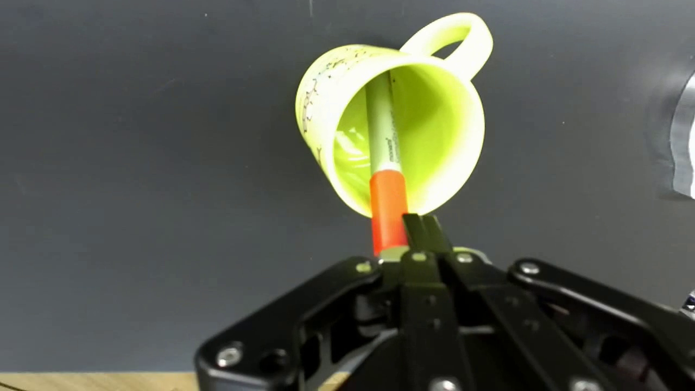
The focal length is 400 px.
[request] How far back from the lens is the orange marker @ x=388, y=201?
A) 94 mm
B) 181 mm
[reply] B
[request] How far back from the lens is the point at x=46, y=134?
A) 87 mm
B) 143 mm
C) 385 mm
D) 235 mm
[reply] D
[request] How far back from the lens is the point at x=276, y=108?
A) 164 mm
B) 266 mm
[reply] B
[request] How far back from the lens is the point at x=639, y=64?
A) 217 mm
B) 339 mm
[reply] B
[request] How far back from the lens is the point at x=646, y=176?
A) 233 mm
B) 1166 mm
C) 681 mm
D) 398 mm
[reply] D
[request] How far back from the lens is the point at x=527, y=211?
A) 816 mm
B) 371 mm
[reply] B
